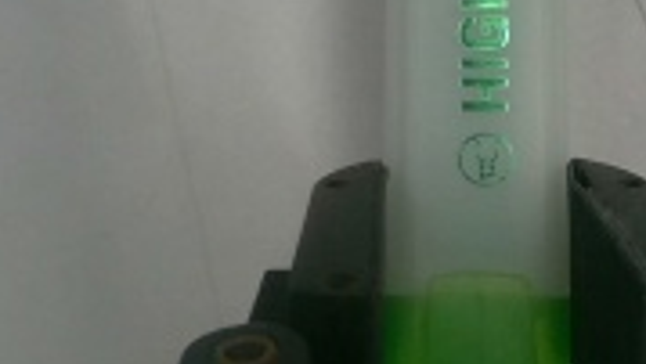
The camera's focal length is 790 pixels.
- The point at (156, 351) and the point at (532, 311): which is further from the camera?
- the point at (156, 351)
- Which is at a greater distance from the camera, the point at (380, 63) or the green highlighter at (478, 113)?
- the point at (380, 63)
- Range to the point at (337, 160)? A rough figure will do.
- approximately 6in
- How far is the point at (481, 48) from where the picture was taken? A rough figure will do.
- approximately 3in
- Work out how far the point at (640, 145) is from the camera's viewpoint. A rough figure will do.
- approximately 5in
